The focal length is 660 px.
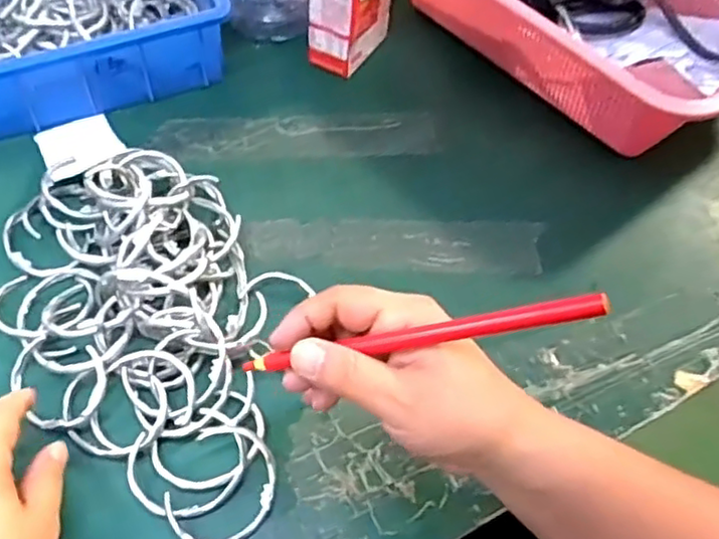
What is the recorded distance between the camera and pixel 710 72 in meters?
0.556

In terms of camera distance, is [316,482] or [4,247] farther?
[4,247]

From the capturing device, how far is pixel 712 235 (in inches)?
20.05

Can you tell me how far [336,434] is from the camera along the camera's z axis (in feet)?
1.295

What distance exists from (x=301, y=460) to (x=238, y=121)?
27.9cm

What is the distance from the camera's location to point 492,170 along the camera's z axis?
51.6cm

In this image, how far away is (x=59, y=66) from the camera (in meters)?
0.470

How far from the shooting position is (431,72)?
57.2cm

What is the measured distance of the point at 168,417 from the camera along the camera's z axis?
37.8 centimetres

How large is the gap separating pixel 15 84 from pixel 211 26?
0.153 metres

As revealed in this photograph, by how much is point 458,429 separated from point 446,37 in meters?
0.408

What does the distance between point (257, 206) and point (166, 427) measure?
7.07 inches

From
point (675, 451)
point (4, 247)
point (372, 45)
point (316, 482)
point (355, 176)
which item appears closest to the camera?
point (316, 482)

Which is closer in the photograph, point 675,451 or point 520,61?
point 520,61

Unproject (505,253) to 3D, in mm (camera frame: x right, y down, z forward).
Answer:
(96, -10, 479)

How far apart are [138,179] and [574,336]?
30.6cm

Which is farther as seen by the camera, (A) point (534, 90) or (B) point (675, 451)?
(B) point (675, 451)

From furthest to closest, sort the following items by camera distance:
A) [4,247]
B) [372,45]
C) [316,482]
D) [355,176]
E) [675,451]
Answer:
1. [675,451]
2. [372,45]
3. [355,176]
4. [4,247]
5. [316,482]

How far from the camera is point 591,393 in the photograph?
0.425m

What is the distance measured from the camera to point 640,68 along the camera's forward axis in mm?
463

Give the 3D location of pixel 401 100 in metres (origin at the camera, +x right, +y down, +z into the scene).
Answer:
(0.030, -0.137, 0.553)

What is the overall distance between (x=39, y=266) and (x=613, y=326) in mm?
384

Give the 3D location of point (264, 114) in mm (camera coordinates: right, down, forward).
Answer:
(-80, -125, 536)
